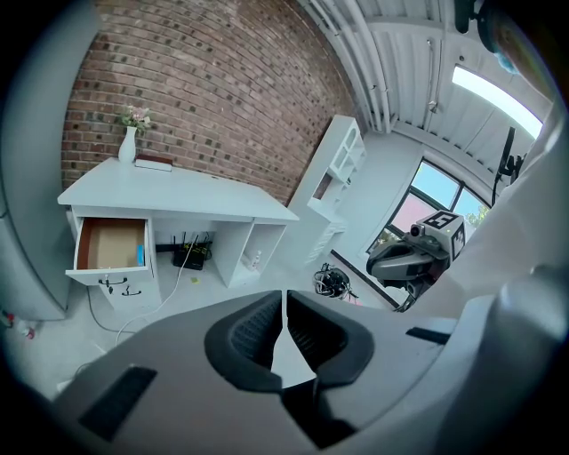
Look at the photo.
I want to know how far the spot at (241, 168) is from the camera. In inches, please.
approx. 49.2 in
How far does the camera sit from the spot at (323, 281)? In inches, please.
approx. 72.3 in
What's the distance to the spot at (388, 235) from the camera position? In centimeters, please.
approx. 261.3 cm
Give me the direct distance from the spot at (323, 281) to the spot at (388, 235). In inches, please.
approx. 80.3 in
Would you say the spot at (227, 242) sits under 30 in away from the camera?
no
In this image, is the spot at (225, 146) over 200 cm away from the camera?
no
